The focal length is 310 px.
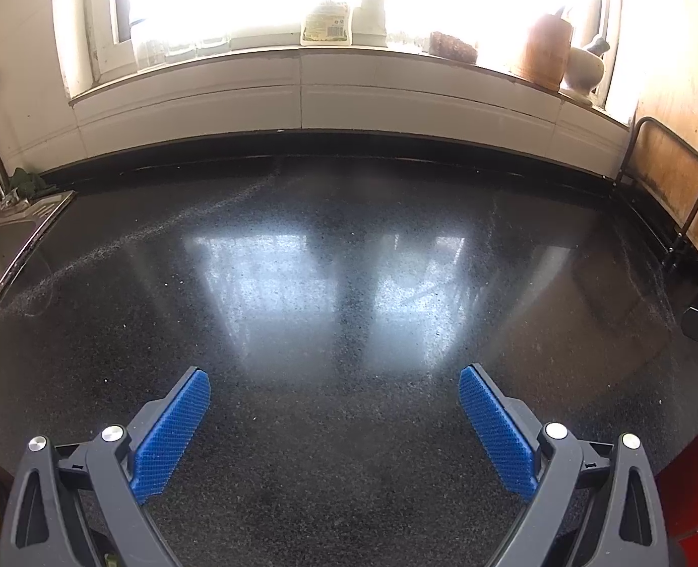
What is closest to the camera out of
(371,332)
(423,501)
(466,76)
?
(423,501)

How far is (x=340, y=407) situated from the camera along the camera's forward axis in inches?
7.84

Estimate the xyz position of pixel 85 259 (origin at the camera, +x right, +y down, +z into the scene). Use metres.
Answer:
(-0.322, -0.029, 0.279)

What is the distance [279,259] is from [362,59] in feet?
1.048

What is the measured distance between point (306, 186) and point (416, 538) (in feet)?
1.280

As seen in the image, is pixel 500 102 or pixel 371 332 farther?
pixel 500 102

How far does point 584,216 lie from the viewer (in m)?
0.414

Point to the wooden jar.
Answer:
(542, 50)

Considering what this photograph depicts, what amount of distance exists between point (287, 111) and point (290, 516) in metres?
0.491

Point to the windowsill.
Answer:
(283, 49)

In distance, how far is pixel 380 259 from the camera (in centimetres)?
30.2

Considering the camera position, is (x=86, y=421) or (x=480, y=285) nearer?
(x=86, y=421)

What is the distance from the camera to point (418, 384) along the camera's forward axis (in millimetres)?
214

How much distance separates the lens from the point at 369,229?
334 millimetres

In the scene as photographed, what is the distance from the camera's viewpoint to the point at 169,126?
1.333 ft

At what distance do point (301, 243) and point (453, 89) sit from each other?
13.51 inches

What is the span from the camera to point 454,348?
0.236 metres

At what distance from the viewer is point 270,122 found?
0.427 m

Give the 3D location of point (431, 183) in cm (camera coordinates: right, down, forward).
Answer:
(11.9, -14.3, 41.7)
